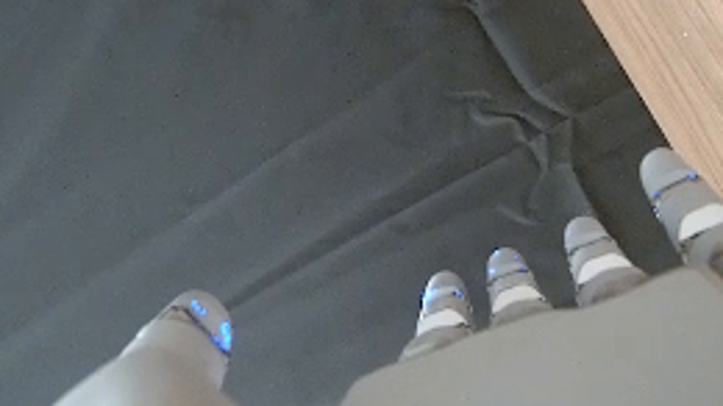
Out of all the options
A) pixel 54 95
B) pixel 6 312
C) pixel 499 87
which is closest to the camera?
pixel 499 87

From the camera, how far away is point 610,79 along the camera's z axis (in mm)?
448

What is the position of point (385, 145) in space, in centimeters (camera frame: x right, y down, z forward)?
(2.2, -4.3, 49.4)

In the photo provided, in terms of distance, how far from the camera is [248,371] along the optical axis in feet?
1.585

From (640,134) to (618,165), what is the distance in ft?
0.091

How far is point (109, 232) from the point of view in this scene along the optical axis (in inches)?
22.23

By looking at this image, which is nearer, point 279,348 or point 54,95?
point 279,348

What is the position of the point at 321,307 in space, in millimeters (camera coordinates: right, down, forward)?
(-27, 71, 477)

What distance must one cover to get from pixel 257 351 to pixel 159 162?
0.615 ft

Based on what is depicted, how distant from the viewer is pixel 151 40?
0.612 meters

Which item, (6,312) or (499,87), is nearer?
(499,87)

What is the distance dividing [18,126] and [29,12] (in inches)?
4.88

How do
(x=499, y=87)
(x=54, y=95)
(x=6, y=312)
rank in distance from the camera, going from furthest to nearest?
(x=54, y=95)
(x=6, y=312)
(x=499, y=87)

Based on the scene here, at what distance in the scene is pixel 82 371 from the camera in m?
0.534

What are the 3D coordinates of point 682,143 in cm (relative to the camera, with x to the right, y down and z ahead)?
(22.0, -3.8, 40.0)

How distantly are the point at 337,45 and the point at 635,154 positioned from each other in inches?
10.22

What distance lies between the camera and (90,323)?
545 millimetres

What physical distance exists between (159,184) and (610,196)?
14.80 inches

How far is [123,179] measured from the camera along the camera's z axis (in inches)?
22.65

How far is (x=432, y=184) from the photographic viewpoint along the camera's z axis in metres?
0.472

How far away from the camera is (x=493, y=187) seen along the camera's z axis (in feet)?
1.493

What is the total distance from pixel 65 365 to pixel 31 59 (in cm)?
29.8
